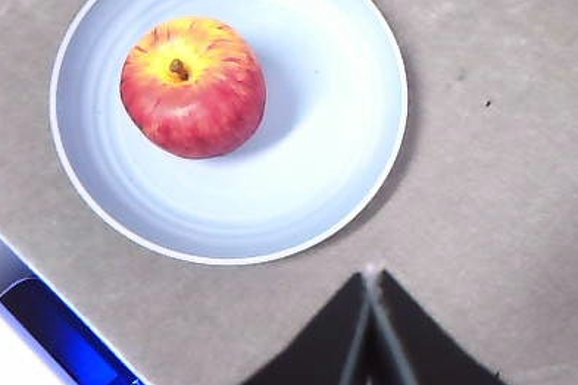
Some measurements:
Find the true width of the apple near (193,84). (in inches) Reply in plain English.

The estimated width of the apple near (193,84) is 2.9 in.

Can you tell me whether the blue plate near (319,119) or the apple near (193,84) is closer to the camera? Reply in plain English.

Between the blue plate near (319,119) and the apple near (193,84), the lens is nearest to the apple.

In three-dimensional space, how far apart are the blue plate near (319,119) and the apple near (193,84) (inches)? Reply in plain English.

The segment joining the blue plate near (319,119) and the apple near (193,84) has a length of 3.8 in.

